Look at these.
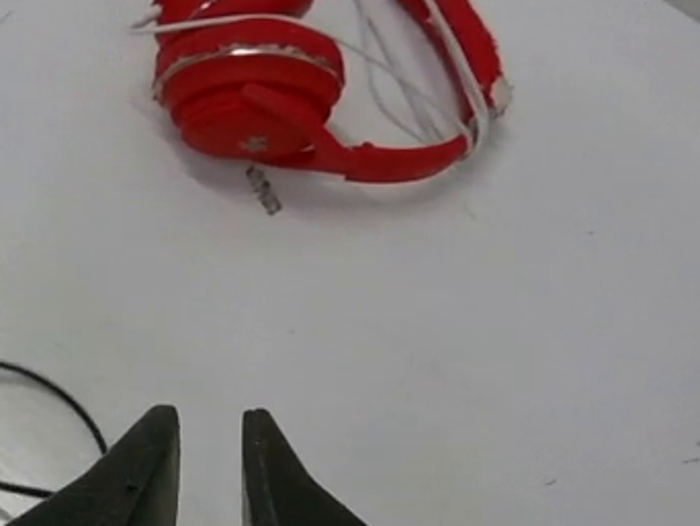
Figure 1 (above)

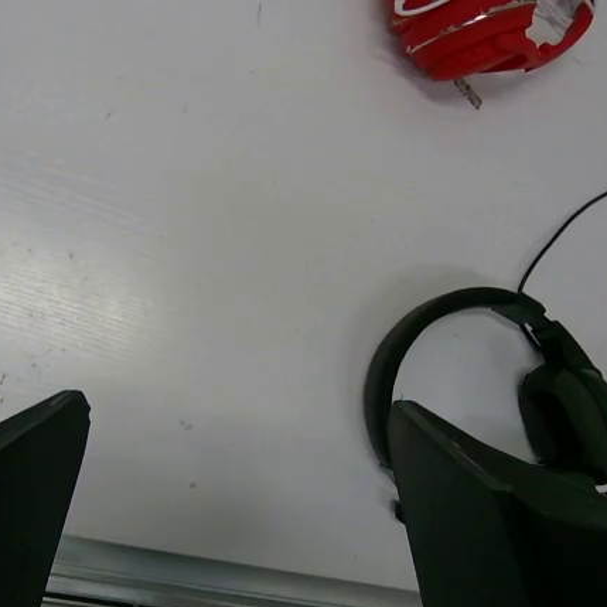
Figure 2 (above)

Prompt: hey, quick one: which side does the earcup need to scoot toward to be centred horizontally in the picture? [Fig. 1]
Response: right

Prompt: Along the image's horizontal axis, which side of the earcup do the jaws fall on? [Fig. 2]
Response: left

